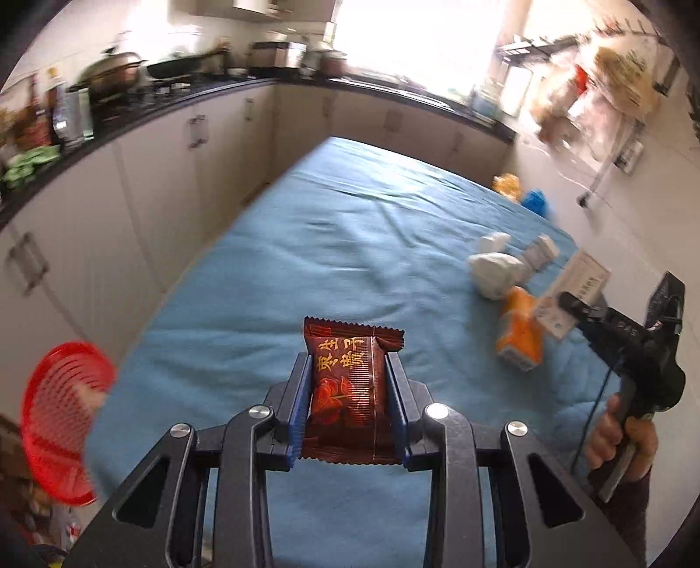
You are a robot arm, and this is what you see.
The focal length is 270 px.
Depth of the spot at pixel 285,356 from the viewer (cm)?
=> approximately 19.9 cm
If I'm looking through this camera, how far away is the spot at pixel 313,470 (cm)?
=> approximately 14.7 cm
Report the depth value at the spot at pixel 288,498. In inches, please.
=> approximately 5.1 in
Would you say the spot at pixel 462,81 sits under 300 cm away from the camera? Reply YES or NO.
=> YES
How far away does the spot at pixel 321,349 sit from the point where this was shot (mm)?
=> approximately 116 mm
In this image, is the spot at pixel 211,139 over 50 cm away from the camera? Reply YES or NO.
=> YES
